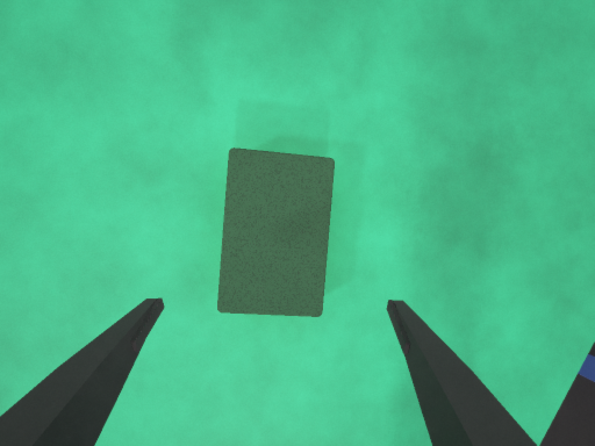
[request] Calculate the distance from the surface at (269, 253) to the sponge at (276, 234).
[reply] Measured in 3D, the distance from the surface at (269, 253) to the sponge at (276, 234) is 1.3 centimetres.
[request] Calculate the distance from the surface at (566, 373) to the surface at (293, 381).
[reply] Measured in 3D, the distance from the surface at (566, 373) to the surface at (293, 381) is 23.4 centimetres.
[request] Calculate the distance from the surface at (438, 18) to the surface at (93, 330).
[reply] Measured in 3D, the distance from the surface at (438, 18) to the surface at (93, 330) is 34.8 centimetres.
[request] Calculate the distance from the surface at (351, 391) to the surface at (547, 369).
[reply] Measured in 3D, the distance from the surface at (351, 391) to the surface at (547, 369) is 17.0 centimetres.
[request] Guess how far the sponge at (276, 234) is from the lens.
[reply] The scene depth at the sponge at (276, 234) is 18.4 centimetres.
[request] closer one? the surface at (93, 330) / the surface at (547, 369)
[reply] Between the surface at (93, 330) and the surface at (547, 369), the lens is nearest to the surface at (93, 330).
[request] What is the distance between the camera and the surface at (351, 391)?
[reply] From where the picture was taken, the surface at (351, 391) is about 22.6 centimetres away.
